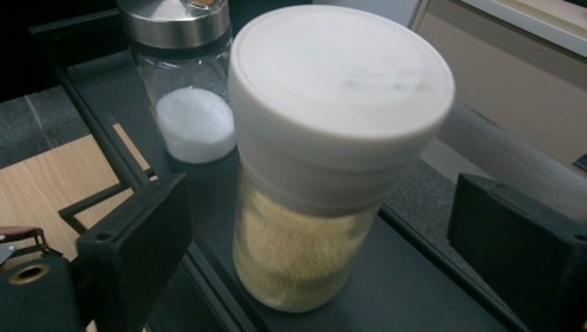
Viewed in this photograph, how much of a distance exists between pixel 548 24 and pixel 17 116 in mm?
1938

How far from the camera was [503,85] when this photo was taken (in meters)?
0.868

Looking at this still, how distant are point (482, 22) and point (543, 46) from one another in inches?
6.35

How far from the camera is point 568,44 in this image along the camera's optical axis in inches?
27.83

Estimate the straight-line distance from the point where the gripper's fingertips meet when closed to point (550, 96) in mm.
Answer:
982

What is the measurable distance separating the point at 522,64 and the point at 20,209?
1.168 metres

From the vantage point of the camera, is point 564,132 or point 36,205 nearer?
point 36,205

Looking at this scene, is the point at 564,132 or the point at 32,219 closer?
the point at 32,219

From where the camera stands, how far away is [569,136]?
2.632ft

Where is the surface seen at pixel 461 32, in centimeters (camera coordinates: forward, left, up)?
(88.1, -49.7, 39.3)

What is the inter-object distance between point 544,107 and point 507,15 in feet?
0.886

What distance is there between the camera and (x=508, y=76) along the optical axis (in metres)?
0.849

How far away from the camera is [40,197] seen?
19.78 inches

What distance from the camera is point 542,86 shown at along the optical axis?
0.801 meters

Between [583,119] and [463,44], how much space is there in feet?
1.186

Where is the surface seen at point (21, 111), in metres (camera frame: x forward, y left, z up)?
(1.350, 1.227, 0.246)

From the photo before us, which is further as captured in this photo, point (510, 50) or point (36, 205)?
point (510, 50)

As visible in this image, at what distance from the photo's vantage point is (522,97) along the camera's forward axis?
84.8 centimetres

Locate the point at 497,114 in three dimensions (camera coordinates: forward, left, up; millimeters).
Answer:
(917, -628, 159)

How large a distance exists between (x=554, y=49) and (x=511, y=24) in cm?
11.9

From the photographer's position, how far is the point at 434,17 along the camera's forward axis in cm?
91.4

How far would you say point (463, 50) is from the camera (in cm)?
90.2

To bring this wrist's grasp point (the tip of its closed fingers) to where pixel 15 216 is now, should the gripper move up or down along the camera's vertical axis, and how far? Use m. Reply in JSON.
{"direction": "down", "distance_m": 0.075}

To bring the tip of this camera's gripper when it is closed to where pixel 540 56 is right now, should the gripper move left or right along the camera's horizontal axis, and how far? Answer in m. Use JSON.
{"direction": "right", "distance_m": 0.632}

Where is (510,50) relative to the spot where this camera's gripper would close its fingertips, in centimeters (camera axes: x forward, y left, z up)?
(70.5, -58.6, 32.2)
